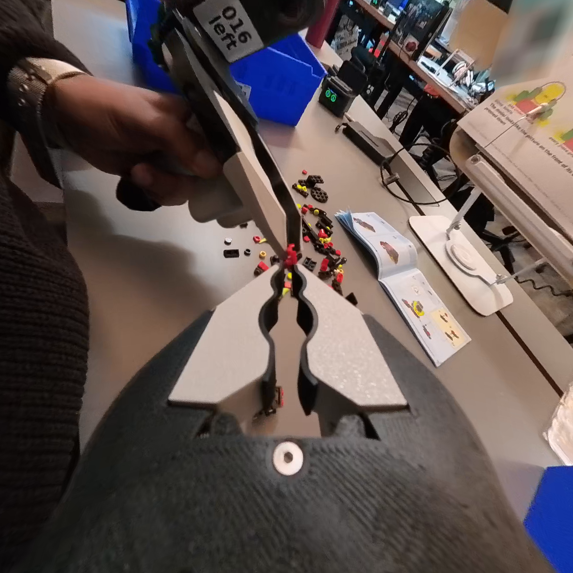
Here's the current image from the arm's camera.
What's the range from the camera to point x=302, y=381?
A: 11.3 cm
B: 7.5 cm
B
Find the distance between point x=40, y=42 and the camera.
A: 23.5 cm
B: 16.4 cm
B
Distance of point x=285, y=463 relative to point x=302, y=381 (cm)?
2.5 cm
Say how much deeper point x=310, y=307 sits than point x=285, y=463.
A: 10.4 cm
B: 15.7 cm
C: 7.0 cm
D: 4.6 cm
D
